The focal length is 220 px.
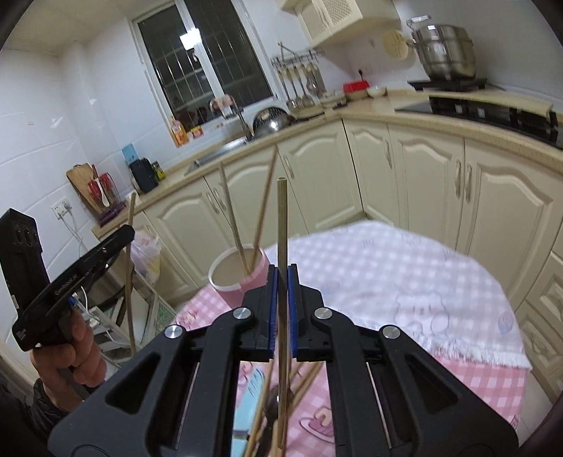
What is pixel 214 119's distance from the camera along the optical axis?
153.4 cm

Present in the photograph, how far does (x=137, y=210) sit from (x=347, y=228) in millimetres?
1175

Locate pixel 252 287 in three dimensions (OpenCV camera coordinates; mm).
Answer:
(-34, 68, 246)

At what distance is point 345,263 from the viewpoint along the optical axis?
0.349 metres

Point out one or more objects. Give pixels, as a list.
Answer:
- pink cup [242,278]

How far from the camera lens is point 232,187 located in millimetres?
1175

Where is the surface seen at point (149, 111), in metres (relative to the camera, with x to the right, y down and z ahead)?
(-1.008, -0.873, 1.272)

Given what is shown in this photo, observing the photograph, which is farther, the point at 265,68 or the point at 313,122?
the point at 265,68

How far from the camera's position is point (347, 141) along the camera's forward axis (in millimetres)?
1213

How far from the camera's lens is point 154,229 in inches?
45.66

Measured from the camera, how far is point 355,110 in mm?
1032

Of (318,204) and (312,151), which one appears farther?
(318,204)

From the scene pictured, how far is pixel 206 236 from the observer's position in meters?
1.274

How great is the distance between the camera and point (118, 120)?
119.3 cm

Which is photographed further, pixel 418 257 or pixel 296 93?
pixel 296 93

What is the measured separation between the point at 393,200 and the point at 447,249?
0.874m

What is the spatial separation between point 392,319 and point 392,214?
1.043 meters

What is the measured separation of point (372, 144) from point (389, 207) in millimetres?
373
